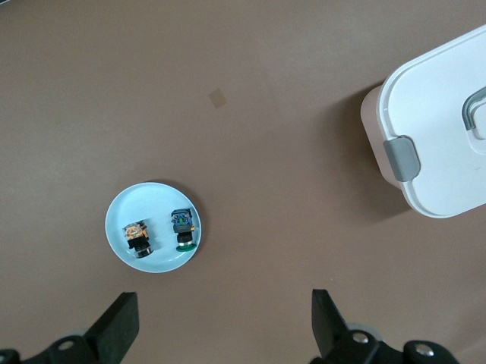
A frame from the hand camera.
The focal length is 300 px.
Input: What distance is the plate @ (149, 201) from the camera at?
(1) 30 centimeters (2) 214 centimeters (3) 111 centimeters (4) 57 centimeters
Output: (4)
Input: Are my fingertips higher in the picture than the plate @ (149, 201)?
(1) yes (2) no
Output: (2)
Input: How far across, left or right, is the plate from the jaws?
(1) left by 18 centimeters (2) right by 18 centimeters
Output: (1)
